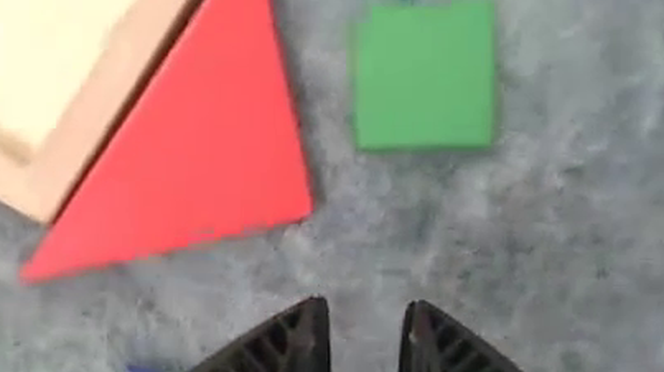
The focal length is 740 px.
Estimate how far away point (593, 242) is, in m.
0.210
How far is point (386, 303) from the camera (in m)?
0.197
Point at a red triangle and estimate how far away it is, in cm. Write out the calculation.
Location: (201, 165)
Opposite edges: (135, 104), (302, 217)
Size in pixels = sqrt((302 - 135)^2 + (217 - 104)^2) = 202 px
Actual size ≈ 4.7 cm
Depth = focal length * actual size / size in pixels = 740 * 4.7 / 202 = 17.2 cm
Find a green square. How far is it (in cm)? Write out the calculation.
Location: (422, 58)
Opposite edges: (422, 6), (424, 147)
Size in pixels = sqrt((424 - 422)^2 + (147 - 6)^2) = 141 px
Actual size ≈ 3.6 cm
Depth = focal length * actual size / size in pixels = 740 * 3.6 / 141 = 18.9 cm
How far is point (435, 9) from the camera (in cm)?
18.9
